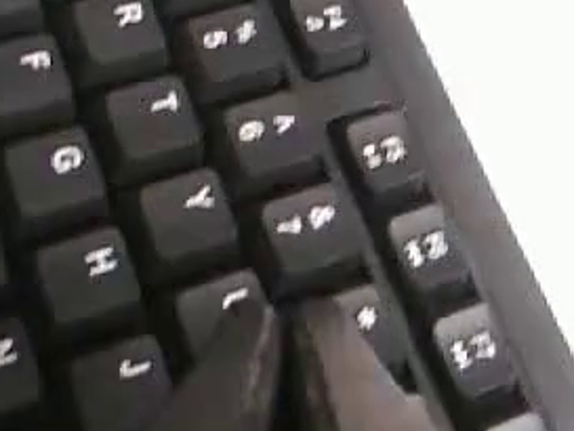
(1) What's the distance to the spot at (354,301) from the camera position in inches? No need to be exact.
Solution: 7 in.
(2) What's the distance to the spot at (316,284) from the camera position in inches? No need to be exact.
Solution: 7 in.
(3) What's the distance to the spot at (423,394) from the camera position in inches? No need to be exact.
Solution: 7 in.
